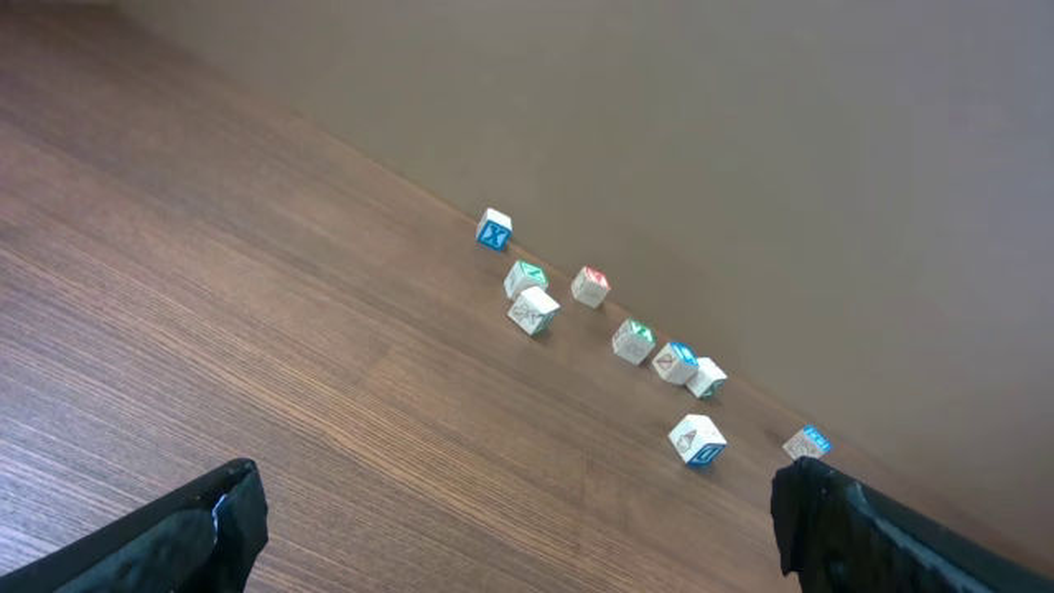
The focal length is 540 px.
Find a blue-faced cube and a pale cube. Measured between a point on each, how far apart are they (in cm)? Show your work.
Blue-faced cube: at (697, 438), depth ≈ 44.6 cm
Pale cube: at (532, 312), depth ≈ 47.6 cm
Difference in the image plane ≈ 17.3 cm
Depth difference = 47.6 - 44.6 = 3.0 cm
Straight-line distance = √(difference in the image plane² + depth difference²) = √(17.3² + 3.0²) = 17.6 cm
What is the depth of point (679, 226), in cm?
59.8
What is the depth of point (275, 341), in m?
0.325
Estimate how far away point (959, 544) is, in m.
0.063
